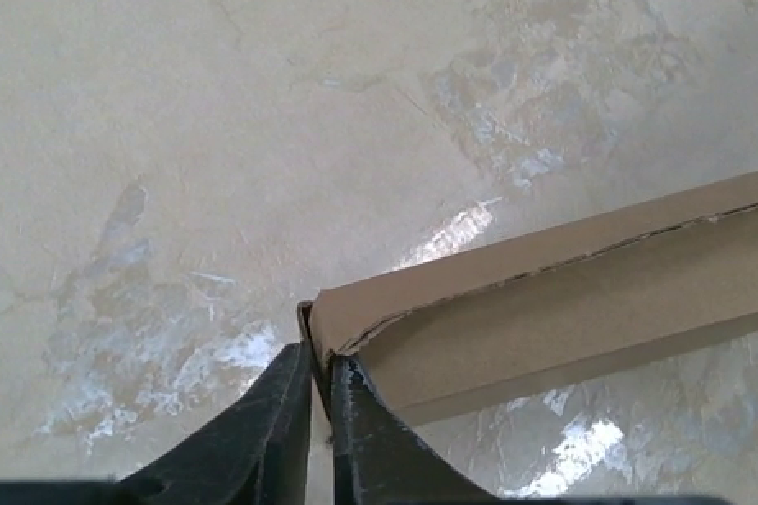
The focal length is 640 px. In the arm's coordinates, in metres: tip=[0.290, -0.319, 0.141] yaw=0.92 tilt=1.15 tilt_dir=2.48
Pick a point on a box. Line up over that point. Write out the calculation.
Box: at (617, 291)
Where the gripper would land: (325, 408)
Offset right in the image ≈ 0.071 m
Offset up in the image ≈ 0.017 m
Image right, in the arm's axes = (cos(yaw), sin(yaw)) = (cos(0.92), sin(0.92)) = (0.606, 0.796)
Image up, in the arm's axes = (-sin(yaw), cos(yaw)) = (-0.796, 0.606)
Move = offset right × image right + offset up × image up = 0.071 × (0.606, 0.796) + 0.017 × (-0.796, 0.606) = (0.029, 0.067) m
New position = tip + move = (0.290, -0.319) + (0.029, 0.067) = (0.319, -0.252) m
Distance to move = √(0.029² + 0.067²) = 0.073 m
Lined up before moving (within 0.02 m)? 0.073 ≥ 0.02, so no
